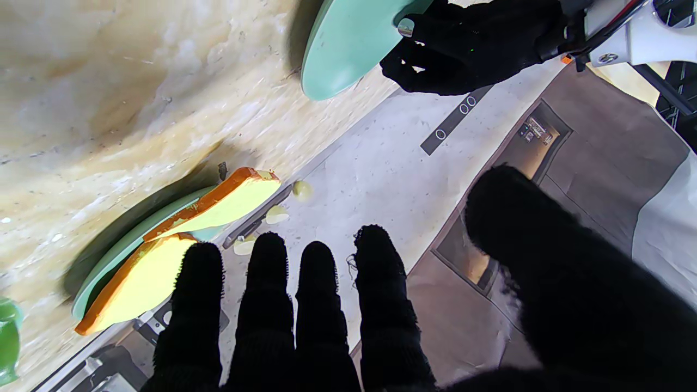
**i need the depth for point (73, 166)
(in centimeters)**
13.9

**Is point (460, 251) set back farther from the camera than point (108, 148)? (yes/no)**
Yes.

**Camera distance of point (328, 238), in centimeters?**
61.2

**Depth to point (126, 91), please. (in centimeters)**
12.8

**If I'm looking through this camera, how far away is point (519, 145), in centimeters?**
83.3

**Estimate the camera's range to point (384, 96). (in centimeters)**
65.5

